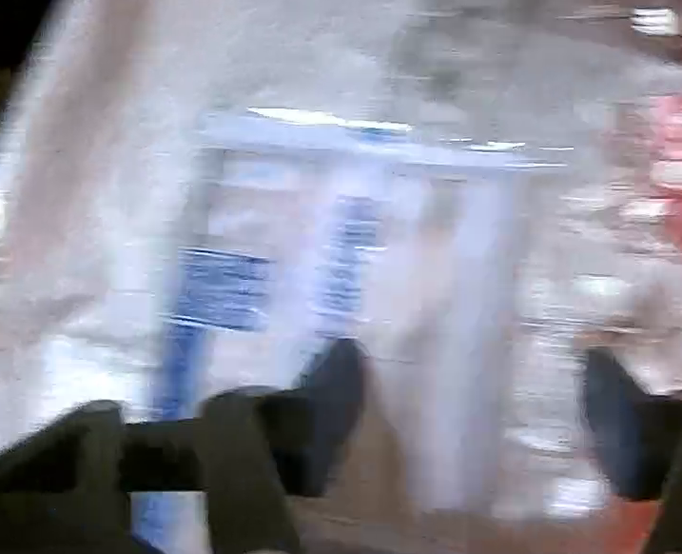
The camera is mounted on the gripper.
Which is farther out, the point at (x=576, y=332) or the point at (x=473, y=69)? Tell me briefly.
Looks like the point at (x=473, y=69).
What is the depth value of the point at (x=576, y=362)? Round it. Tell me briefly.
18 centimeters.
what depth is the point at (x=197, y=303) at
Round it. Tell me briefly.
Depth: 19 centimeters.
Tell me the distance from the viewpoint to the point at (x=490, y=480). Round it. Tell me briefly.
Maybe 17 centimeters.
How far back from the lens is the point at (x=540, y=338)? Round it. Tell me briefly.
Roughly 18 centimeters.
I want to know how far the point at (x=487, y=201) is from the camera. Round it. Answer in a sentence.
Its depth is about 20 centimeters.
